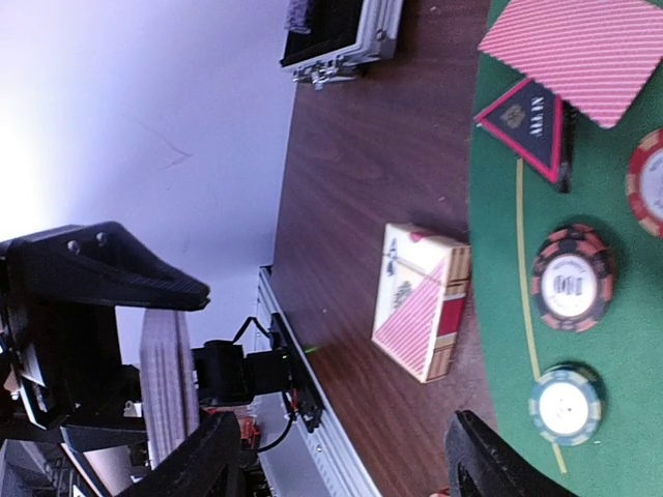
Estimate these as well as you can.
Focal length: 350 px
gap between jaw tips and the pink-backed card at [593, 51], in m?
The fingertips are 0.175 meters from the pink-backed card at [593, 51].

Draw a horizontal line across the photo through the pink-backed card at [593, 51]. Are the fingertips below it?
Yes.

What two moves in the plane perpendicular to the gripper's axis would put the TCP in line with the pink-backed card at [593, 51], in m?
To line the gripper up with the pink-backed card at [593, 51] in its own frame, it should move 0.108 meters right and 0.120 meters up.

